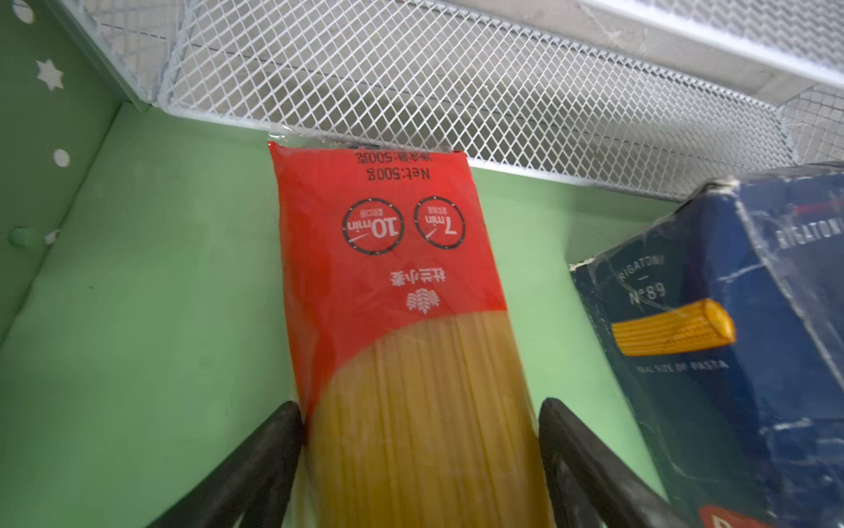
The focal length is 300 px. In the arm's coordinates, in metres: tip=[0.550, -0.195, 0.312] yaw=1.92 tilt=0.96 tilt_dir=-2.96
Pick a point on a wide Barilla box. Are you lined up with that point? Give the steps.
Wide Barilla box: pixel (713, 301)
Going straight down, the gripper lands at: (419, 421)
Error right in the picture ≈ 0.081 m
Error up in the picture ≈ 0.030 m
Picture right, in the arm's axes = (cos(yaw), sin(yaw)) = (cos(1.92), sin(1.92)) = (-0.342, 0.940)
Picture up, in the arm's axes = (-sin(yaw), cos(yaw)) = (-0.940, -0.342)
Move = error right × picture right + error up × picture up = 0.081 × (-0.342, 0.940) + 0.030 × (-0.940, -0.342) = (-0.056, 0.066) m
Goal = tip + move = (0.550, -0.195) + (-0.056, 0.066) = (0.494, -0.129) m
Length of the move = √((-0.056)² + 0.066²) = 0.087 m
Lined up (within 0.02 m)? 0.087 ≥ 0.02, so no
